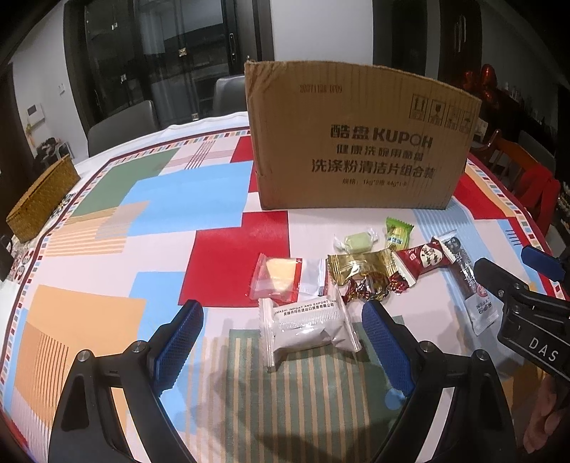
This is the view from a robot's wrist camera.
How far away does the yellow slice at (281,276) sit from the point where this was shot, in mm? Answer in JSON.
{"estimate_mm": 167}

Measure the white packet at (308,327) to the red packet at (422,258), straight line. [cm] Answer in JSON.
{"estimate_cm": 11.5}

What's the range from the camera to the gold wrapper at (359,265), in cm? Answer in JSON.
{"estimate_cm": 16.8}

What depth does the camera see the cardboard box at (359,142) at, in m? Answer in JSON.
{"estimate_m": 0.165}

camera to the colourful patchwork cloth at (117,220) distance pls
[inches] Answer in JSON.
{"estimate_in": 9.7}

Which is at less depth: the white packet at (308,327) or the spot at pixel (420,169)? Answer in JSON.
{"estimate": "white packet at (308,327)"}

